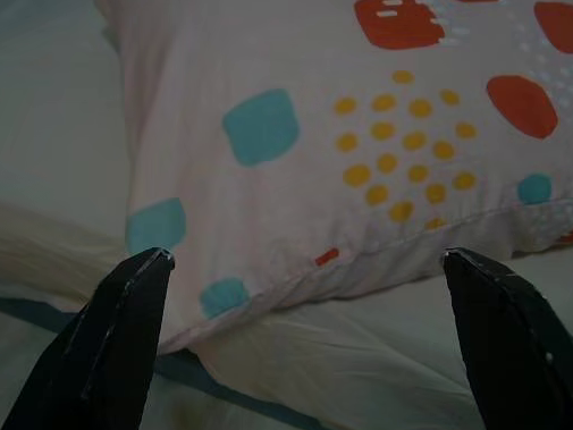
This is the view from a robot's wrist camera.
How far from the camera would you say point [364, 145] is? Around 31.4 cm
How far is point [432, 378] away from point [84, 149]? Around 40.9 cm
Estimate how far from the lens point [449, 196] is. Around 32.3 cm
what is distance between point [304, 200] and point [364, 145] Around 5.5 cm
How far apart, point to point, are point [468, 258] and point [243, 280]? Around 21.3 cm
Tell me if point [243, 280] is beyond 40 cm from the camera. No
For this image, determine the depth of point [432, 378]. Around 38.5 cm
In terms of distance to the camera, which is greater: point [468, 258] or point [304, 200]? Point [304, 200]
